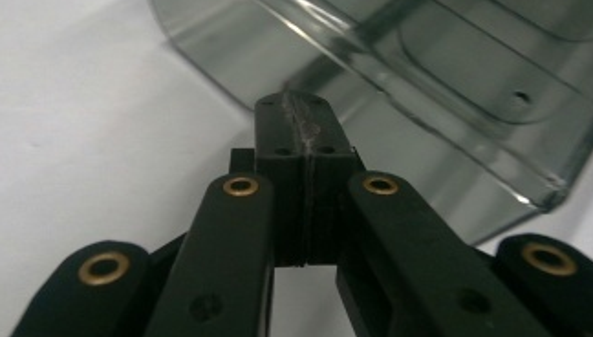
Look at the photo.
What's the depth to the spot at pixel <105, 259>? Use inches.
Approx. 2.3 inches
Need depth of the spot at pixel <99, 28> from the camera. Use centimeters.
Approx. 13.7 centimeters
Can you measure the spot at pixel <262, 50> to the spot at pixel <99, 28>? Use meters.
Approx. 0.060 meters
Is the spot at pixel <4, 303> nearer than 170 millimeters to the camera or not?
Yes
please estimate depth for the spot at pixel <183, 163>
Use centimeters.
Approx. 11.8 centimeters
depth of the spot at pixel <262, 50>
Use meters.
Approx. 0.137 meters
